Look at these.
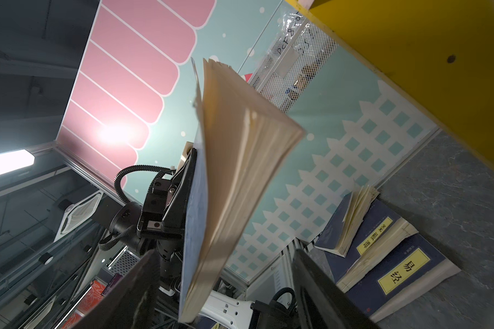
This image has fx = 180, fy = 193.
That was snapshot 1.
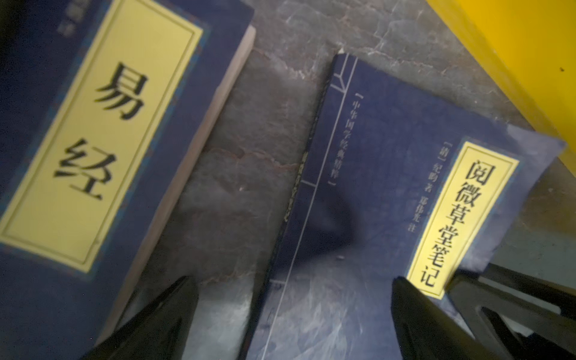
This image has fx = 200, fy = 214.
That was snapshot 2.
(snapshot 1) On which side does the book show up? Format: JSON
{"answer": "right"}

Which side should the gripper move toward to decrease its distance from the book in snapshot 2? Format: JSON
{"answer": "left"}

